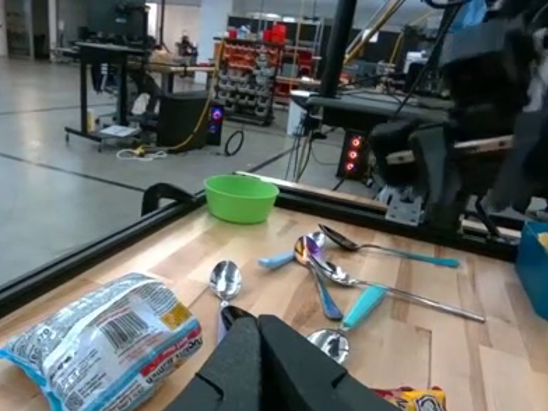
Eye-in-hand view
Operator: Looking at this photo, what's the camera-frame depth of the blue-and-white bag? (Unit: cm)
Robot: 30.1 centimeters, roughly.
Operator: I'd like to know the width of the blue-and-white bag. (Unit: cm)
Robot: 11.4 centimeters wide.
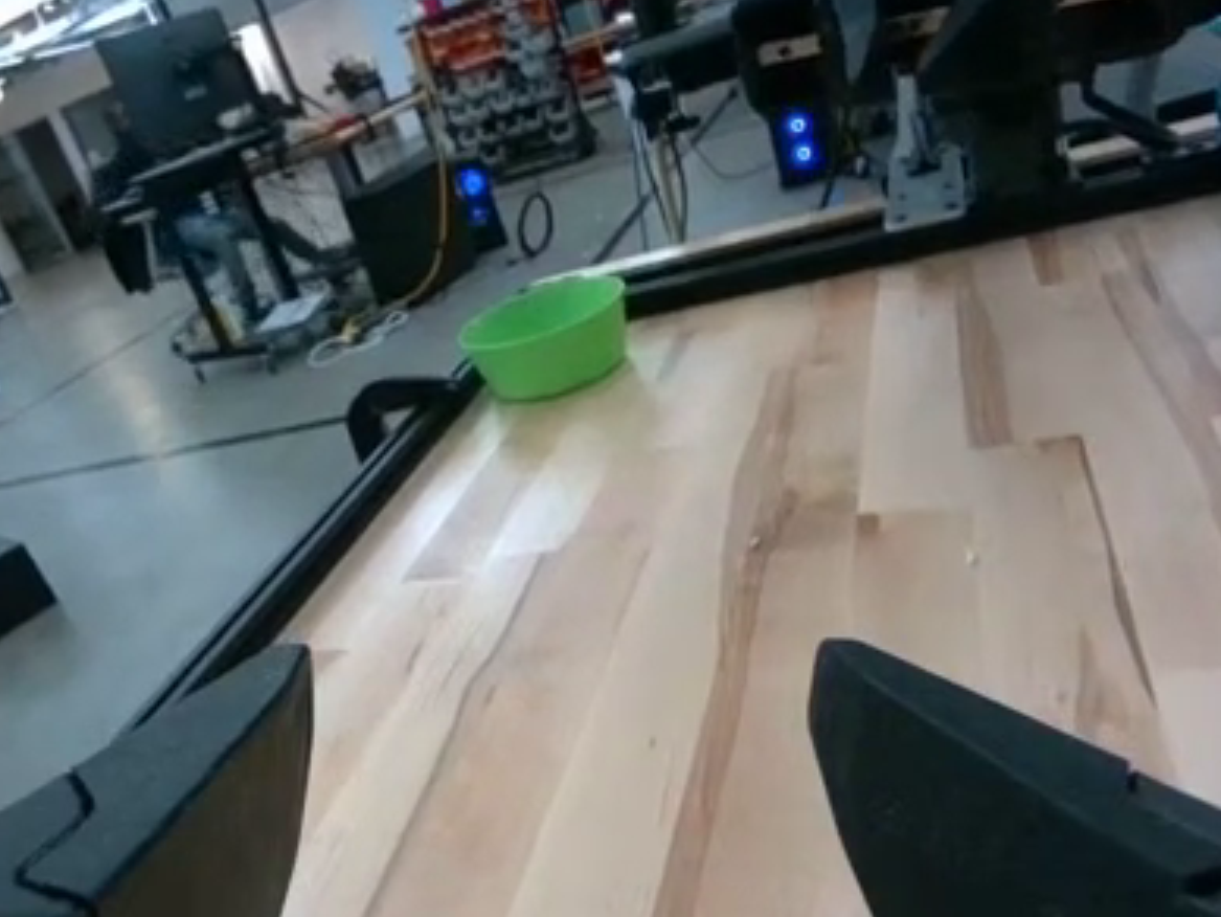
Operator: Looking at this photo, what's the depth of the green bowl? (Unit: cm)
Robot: 67.7 centimeters, roughly.
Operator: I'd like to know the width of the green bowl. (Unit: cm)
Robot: 11.4 centimeters wide.
